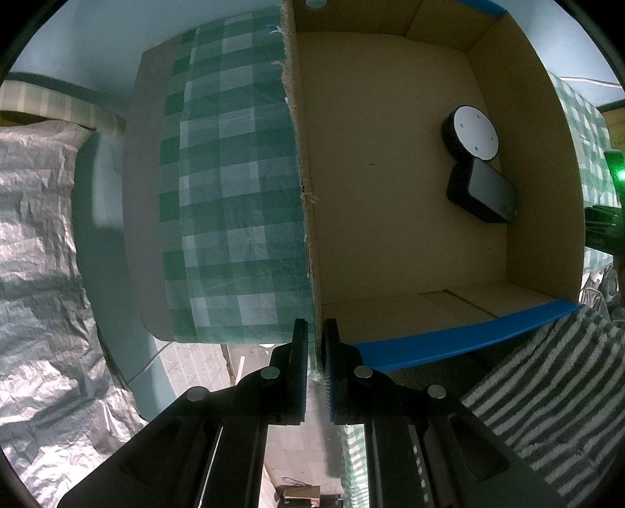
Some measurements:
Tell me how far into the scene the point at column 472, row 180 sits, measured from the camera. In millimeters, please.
From where the picture was taken, the point at column 472, row 180 is about 167 mm away.
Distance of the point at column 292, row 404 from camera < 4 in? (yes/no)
yes
